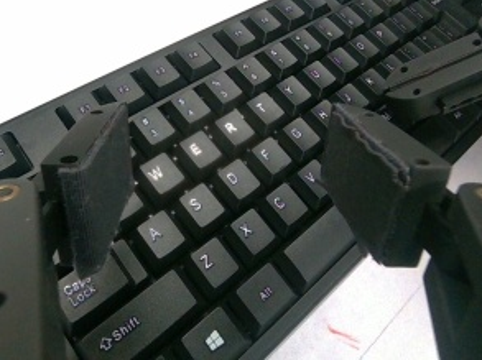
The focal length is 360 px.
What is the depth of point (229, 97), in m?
0.159
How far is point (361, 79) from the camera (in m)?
0.179
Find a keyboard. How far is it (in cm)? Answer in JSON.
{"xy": [236, 250], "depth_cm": 13.3}
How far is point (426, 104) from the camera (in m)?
0.154
